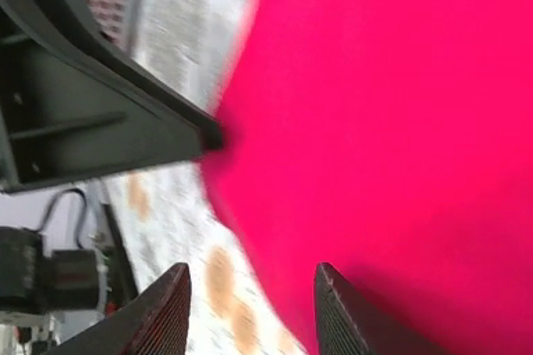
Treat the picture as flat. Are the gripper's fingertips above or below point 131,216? In the picture, the gripper's fingertips are below point 131,216.
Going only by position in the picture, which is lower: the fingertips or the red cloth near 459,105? In the picture, the fingertips appear lower than the red cloth near 459,105.
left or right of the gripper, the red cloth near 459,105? Relative to the gripper, the red cloth near 459,105 is on the right.
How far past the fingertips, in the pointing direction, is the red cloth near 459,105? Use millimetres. Along the gripper's pointing direction, the red cloth near 459,105 lies ahead of the fingertips by 27 millimetres.
